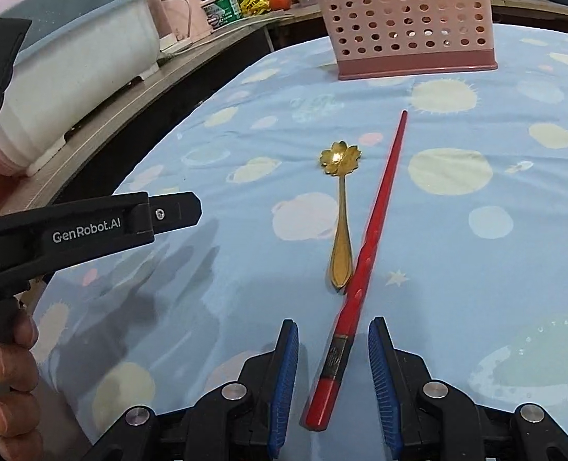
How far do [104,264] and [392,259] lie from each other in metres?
0.228

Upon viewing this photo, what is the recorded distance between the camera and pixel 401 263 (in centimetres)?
14.4

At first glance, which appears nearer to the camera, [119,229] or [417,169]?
[119,229]

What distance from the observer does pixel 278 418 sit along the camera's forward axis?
7.3cm

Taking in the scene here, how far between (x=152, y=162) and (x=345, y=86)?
0.773 ft

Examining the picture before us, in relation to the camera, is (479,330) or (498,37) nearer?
(479,330)

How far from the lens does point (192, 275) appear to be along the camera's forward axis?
0.194 m

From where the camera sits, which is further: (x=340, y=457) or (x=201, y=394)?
(x=201, y=394)

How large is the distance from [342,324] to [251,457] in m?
0.076

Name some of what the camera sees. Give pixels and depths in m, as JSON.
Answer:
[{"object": "pink perforated holder", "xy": [404, 12], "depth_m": 0.256}, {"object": "dotted tablecloth", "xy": [566, 213], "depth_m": 0.123}, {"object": "slim red chopstick", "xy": [365, 265], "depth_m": 0.148}, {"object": "gold flower-bowled spoon", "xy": [340, 218], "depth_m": 0.181}]

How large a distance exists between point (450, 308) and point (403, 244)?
4.3 centimetres

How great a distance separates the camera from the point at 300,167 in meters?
0.232

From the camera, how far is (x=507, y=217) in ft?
0.453

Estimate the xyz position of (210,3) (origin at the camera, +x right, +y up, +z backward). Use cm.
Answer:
(-23.6, 64.3, -74.3)

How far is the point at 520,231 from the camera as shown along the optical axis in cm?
12.9

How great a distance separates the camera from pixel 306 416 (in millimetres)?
107

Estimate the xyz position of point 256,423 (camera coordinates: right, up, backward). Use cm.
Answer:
(-0.8, -4.7, -6.9)

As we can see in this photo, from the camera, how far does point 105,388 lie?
15.6cm
